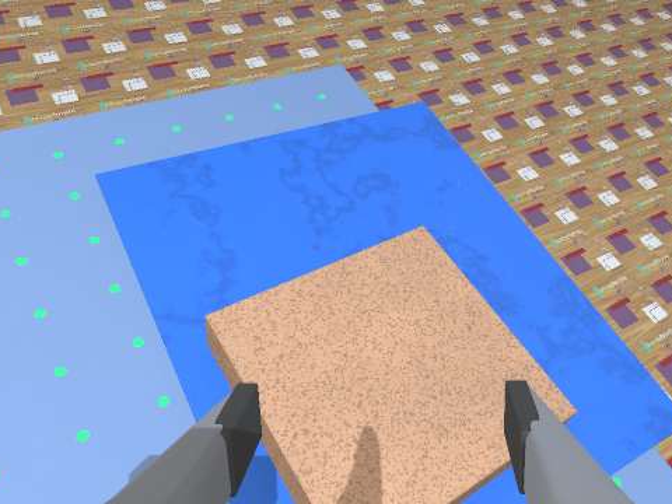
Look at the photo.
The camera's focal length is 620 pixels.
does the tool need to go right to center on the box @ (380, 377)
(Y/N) N.
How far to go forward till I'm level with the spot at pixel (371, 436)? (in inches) 6.7 in.
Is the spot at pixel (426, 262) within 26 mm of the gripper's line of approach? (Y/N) N.
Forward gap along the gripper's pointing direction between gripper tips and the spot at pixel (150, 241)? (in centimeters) 29.4 cm.
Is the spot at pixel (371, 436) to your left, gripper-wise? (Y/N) Y.
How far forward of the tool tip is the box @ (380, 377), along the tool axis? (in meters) 0.201 m.
